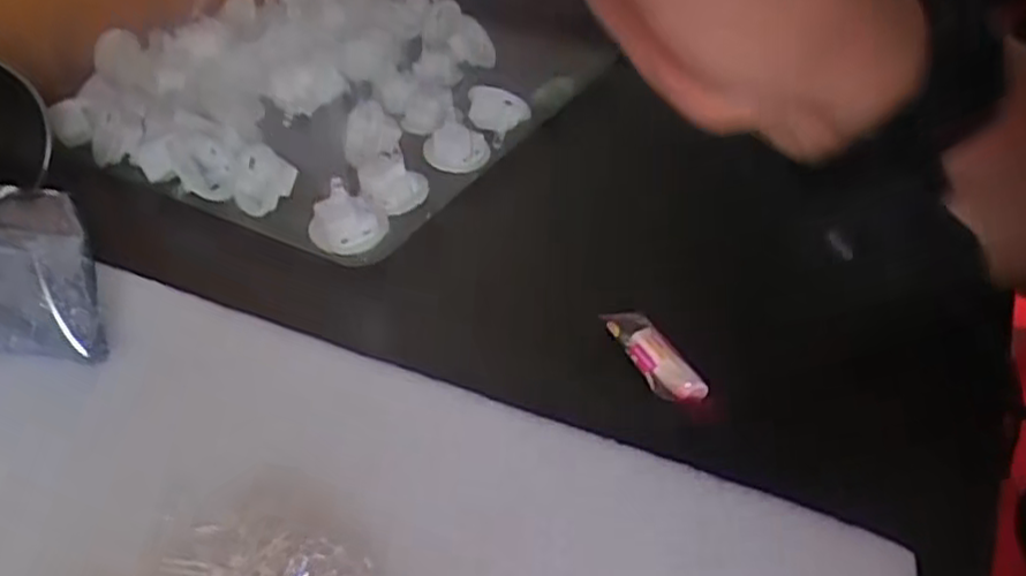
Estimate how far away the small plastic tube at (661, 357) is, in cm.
30.7
